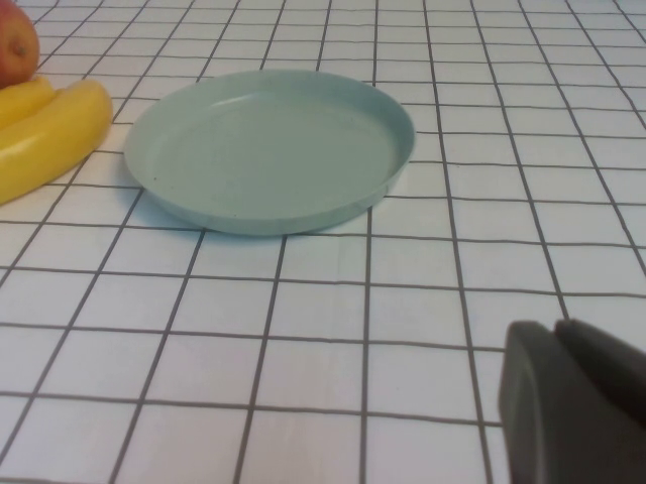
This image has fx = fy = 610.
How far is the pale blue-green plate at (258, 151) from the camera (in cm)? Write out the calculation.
Real span: about 18.7 cm
Edges: (125, 152), (411, 152)
Span in pixels = 411 - 125 = 286 px
Depth = focal length * real span / span in pixels = 610 * 18.7 / 286 = 39.9 cm
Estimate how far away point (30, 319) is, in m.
0.31
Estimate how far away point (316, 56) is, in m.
0.55
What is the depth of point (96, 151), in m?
0.43
